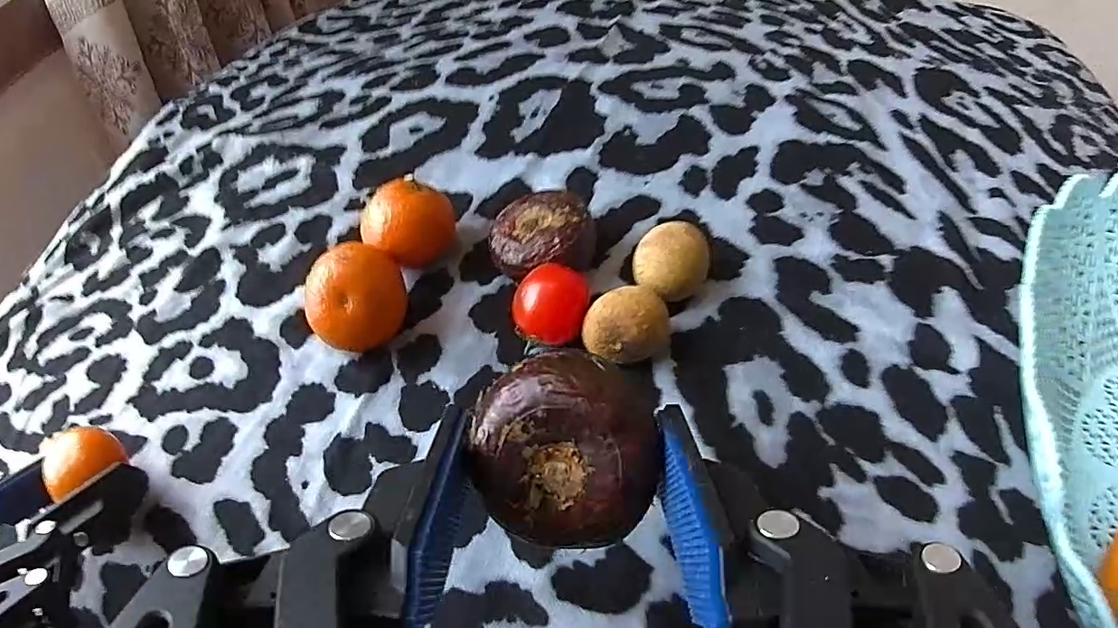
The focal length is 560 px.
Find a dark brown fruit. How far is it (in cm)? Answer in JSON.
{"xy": [562, 463], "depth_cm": 10.4}
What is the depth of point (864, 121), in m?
0.25
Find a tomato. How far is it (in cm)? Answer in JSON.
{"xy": [552, 295], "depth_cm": 18.1}
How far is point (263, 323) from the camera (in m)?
0.22
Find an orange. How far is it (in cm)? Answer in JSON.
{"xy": [356, 299], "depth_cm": 18.5}
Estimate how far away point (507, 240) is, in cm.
20.7
